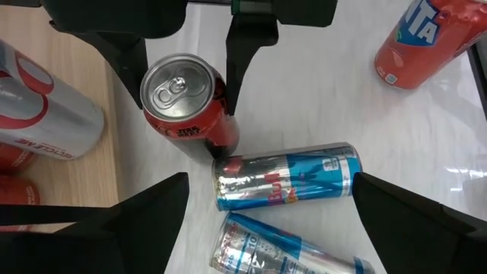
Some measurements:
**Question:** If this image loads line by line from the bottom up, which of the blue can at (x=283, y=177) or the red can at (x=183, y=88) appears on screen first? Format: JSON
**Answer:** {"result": "the blue can"}

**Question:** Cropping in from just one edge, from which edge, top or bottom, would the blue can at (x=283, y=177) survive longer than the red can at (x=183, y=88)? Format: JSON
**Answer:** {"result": "top"}

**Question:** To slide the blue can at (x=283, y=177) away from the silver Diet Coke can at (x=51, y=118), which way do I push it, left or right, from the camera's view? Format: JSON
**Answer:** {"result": "right"}

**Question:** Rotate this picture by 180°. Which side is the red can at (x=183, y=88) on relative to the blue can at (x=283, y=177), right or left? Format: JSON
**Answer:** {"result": "right"}

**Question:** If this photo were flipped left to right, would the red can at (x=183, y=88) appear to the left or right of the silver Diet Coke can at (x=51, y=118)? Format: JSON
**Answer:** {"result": "left"}

